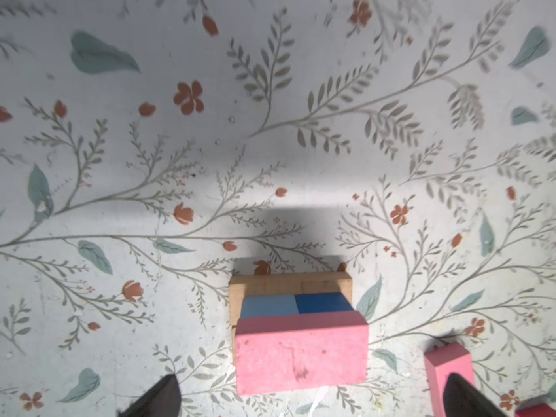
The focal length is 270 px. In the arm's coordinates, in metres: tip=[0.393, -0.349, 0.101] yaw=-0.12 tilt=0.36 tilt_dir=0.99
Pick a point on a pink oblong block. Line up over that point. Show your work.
Pink oblong block: pixel (309, 350)
Where the gripper would land: (298, 348)
Gap right in the image ≈ 0.005 m
Gap up in the image ≈ 0.000 m
Image right, in the arm's axes = (cos(yaw), sin(yaw)) = (cos(-0.12), sin(-0.12)) = (0.993, -0.120)
Image up, in the arm's axes = (-sin(yaw), cos(yaw)) = (0.120, 0.993)
Move = gap right · image right + gap up · image up = 0.005 · (0.993, -0.120) + 0.000 · (0.120, 0.993) = (0.005, -0.001) m
Target = tip + move = (0.393, -0.349) + (0.005, -0.001) = (0.398, -0.350) m
Distance to move = √(0.005² + (-0.001)²) = 0.005 m
Lined up already (within 0.02 m)? 0.005 < 0.02, so yes
